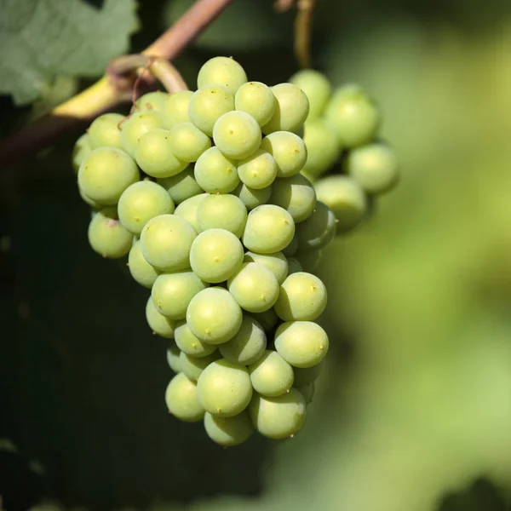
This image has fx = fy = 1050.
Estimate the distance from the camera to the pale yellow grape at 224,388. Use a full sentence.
In this image, the depth of the pale yellow grape at 224,388 is roughly 0.232 meters.
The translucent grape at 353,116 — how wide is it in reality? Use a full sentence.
For the translucent grape at 353,116, the width is 0.014 meters.
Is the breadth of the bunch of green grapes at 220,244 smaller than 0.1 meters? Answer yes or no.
Yes
